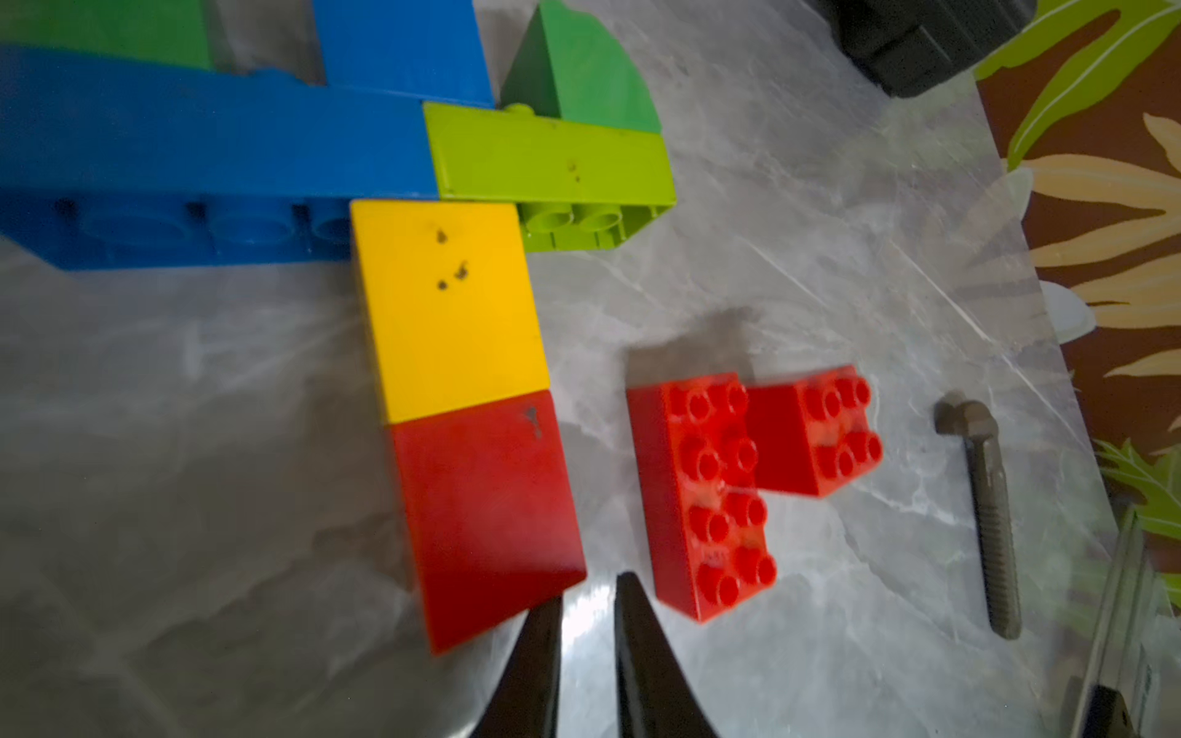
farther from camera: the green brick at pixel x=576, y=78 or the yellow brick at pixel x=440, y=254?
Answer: Farther: the green brick
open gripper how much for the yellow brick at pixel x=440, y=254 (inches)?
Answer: I'd say 1.2 inches.
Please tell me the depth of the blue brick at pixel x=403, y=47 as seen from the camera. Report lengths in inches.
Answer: The blue brick at pixel x=403, y=47 sits about 3.2 inches away.
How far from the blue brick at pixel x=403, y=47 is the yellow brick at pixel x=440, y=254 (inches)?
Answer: Roughly 1.6 inches.
